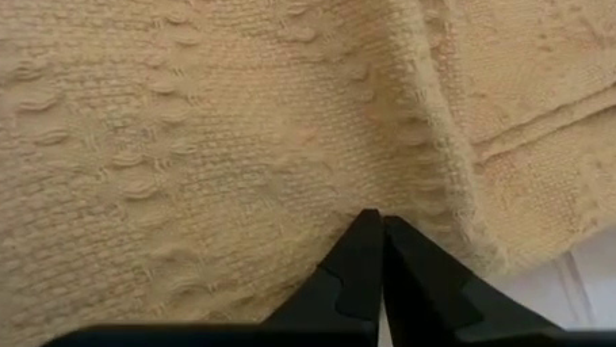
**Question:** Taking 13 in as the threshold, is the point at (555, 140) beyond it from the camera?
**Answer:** No

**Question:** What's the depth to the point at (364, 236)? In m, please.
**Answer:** 0.089 m

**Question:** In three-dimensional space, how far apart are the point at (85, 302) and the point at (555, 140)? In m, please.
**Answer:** 0.157 m

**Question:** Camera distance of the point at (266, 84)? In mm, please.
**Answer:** 123 mm

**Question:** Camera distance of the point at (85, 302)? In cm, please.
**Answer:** 10.0 cm

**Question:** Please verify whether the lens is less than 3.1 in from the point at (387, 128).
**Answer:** No

